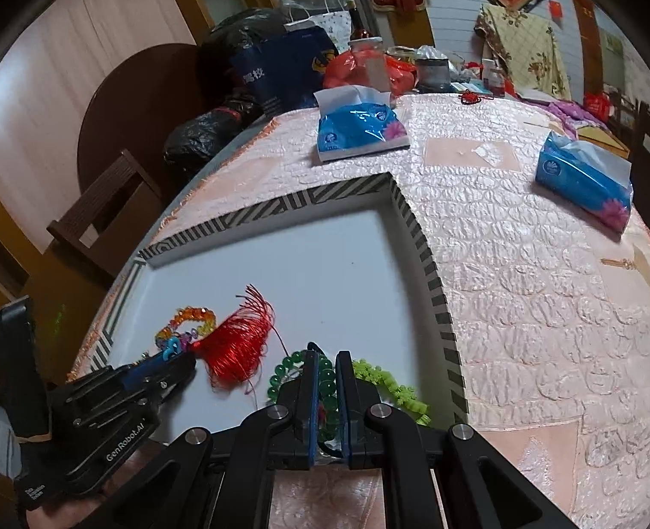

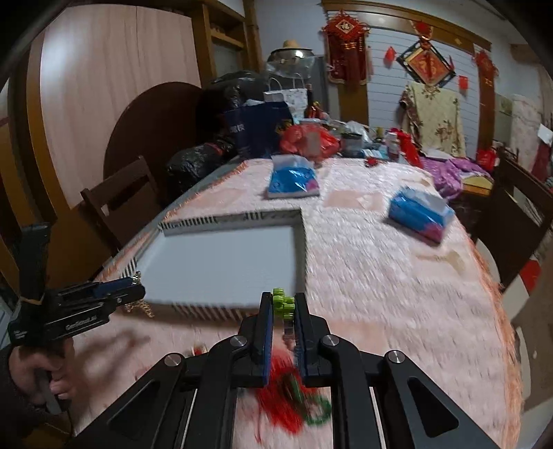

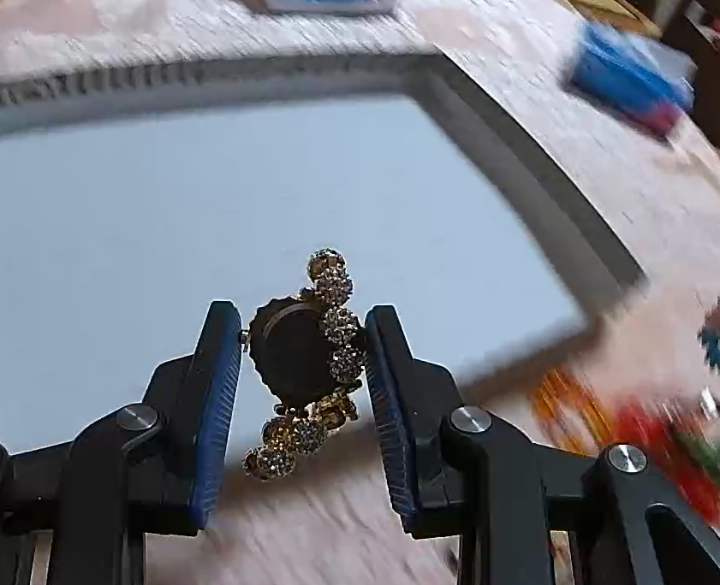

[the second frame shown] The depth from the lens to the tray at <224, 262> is 36.3 cm.
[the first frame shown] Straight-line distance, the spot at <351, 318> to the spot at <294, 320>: 4.4 cm.
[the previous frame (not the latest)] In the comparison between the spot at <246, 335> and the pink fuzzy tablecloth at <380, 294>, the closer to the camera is the spot at <246, 335>.
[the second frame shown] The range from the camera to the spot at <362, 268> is 31.3 cm.
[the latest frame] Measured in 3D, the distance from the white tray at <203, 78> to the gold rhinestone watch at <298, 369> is 22.6 cm.
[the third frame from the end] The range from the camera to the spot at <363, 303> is 19.1 cm.
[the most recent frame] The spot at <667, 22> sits 88.9 cm from the camera.
